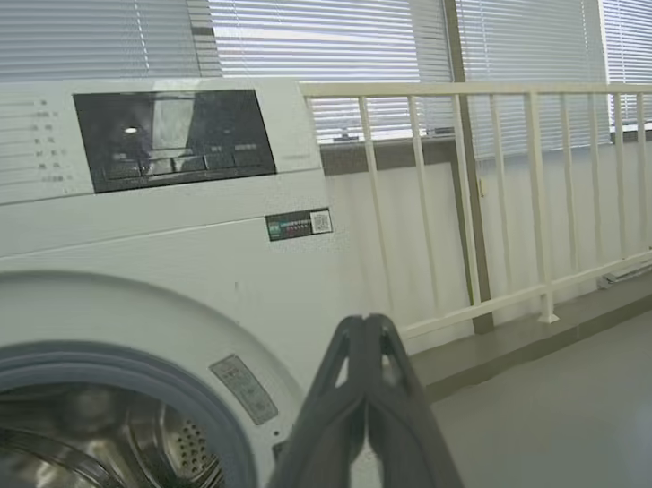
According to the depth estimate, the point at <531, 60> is 1.9 metres from the camera.
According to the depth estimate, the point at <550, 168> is 1.7 metres from the camera.
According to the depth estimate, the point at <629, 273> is 1.9 metres from the camera.
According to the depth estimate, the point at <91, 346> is 0.4 metres from the camera.
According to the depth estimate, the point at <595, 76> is 2.0 metres from the camera.
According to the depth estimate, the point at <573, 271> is 1.8 metres from the camera.
